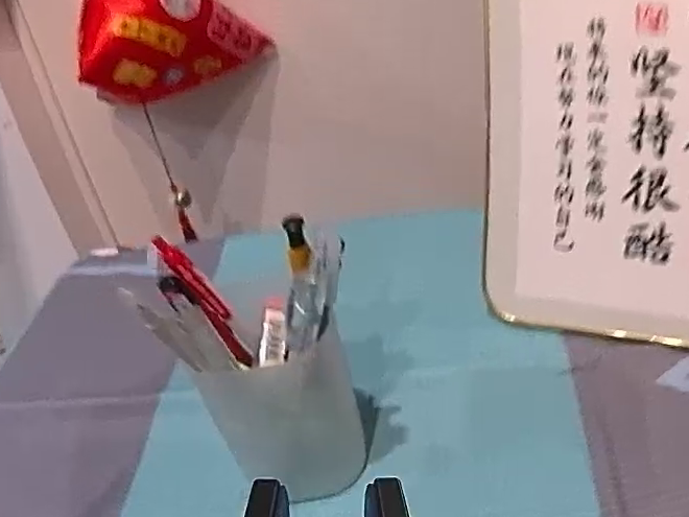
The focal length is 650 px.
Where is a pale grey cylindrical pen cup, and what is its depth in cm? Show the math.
Position in the image: (291, 421)
Edge pixels: (228, 447), (356, 397)
Span in pixels = sqrt((356 - 228)**2 + (447 - 397)**2) = 137 px
Physical span ~ 6.5 cm
Distance = focal length * physical span / span in pixels = 650 * 6.5 / 137 = 30.8 cm
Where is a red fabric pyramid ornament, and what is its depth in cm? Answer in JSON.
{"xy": [152, 34], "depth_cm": 52.3}
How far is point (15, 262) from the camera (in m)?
0.814
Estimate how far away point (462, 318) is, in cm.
40.0
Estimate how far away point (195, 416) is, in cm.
38.6
